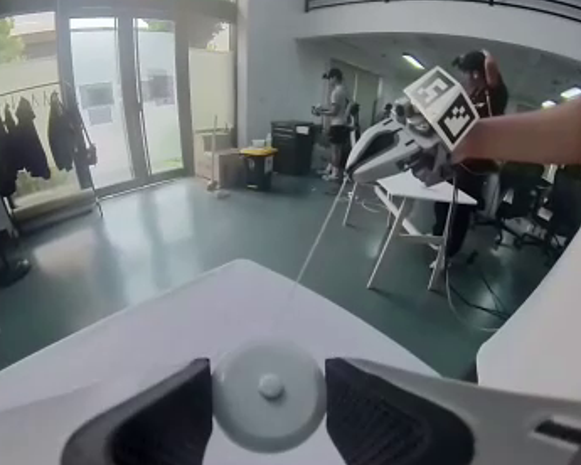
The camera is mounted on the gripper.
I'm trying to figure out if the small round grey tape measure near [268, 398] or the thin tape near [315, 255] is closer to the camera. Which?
The small round grey tape measure
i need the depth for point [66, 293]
1.47 m
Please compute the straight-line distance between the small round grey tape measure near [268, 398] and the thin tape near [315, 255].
2.18 m
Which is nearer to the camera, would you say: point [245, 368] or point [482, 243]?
Point [245, 368]
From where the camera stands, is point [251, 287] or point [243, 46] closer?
Point [251, 287]
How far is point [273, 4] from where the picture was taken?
3.64 m
